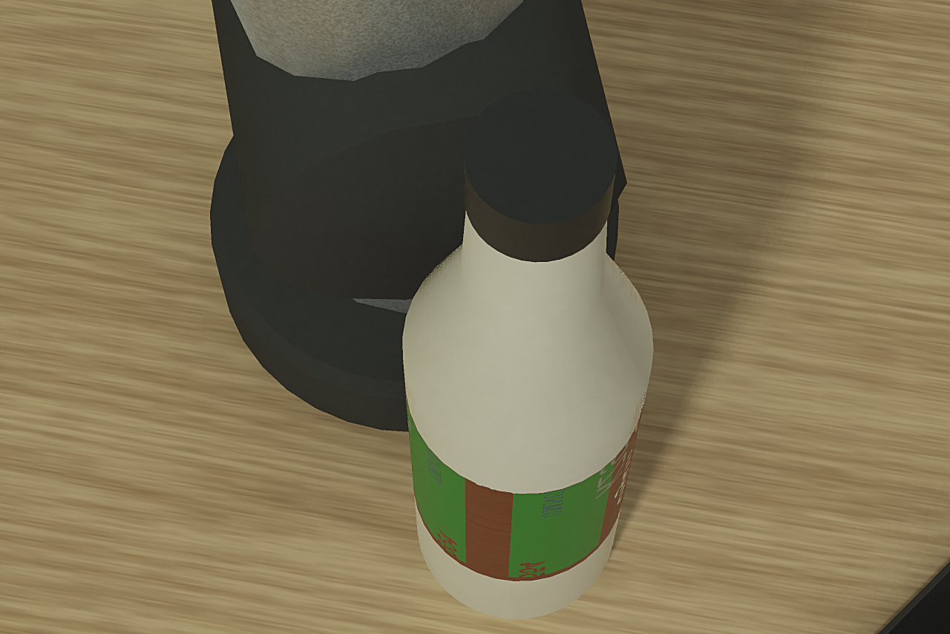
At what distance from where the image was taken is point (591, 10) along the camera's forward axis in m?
0.667

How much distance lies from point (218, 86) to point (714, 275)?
17.7 cm

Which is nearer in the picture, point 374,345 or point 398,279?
point 398,279

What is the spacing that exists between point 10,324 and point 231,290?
81 millimetres

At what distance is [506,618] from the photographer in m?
0.580

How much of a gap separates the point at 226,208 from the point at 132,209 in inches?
2.08

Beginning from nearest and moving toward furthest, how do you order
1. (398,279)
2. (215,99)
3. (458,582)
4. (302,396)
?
(398,279) < (458,582) < (302,396) < (215,99)

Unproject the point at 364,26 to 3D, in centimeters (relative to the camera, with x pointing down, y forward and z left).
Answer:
(-6.5, 43.6, 2.5)

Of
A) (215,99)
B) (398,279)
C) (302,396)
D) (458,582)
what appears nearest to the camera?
(398,279)

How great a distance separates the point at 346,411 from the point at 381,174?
0.142 m

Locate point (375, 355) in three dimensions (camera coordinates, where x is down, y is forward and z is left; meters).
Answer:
(0.012, 0.576, 0.029)

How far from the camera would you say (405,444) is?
602 mm

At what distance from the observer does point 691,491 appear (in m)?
0.596

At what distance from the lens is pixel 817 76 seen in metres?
0.656

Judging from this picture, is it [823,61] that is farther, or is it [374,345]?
[823,61]

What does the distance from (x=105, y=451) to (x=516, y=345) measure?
0.217 metres

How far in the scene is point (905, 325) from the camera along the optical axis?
61.9cm

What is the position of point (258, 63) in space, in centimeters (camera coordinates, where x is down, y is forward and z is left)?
(-6.2, 47.9, 5.3)

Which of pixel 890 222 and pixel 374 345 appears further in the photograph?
pixel 890 222

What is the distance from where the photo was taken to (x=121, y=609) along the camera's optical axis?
581 millimetres

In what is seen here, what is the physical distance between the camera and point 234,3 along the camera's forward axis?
45.5cm

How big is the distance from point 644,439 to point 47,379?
18.7cm

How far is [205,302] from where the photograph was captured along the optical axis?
62.2 cm
